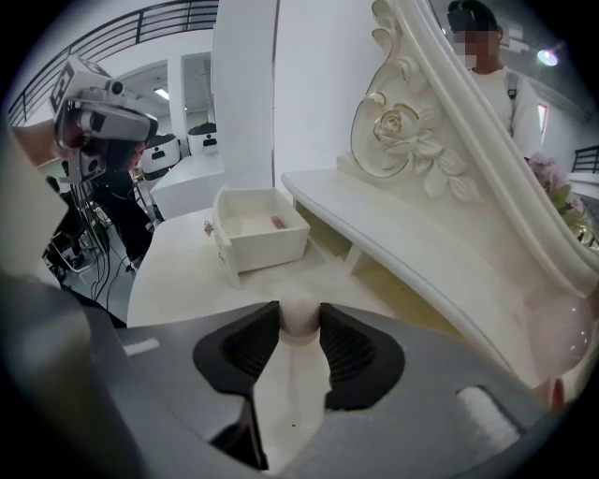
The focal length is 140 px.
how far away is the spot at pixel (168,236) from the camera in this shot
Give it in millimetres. 232 millimetres.
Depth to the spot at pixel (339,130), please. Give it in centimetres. 27.4 centimetres.
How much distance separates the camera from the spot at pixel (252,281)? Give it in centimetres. 17.7 centimetres.
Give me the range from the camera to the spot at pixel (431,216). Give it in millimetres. 146 millimetres.
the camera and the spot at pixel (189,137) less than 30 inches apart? No.
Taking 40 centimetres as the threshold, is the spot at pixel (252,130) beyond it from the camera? Yes.
